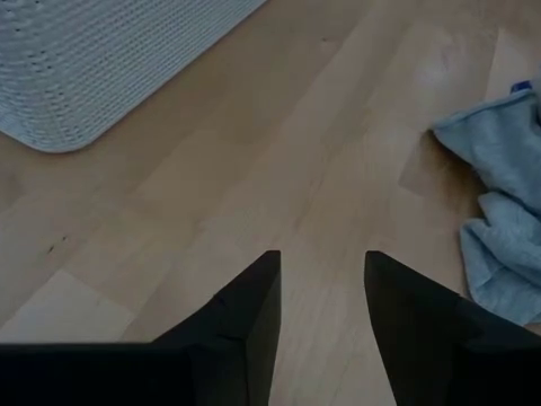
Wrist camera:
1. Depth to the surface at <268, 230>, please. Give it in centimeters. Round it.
About 20 cm from the camera.
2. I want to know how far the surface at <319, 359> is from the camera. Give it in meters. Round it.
0.16 m.
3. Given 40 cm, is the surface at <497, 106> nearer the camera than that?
Yes
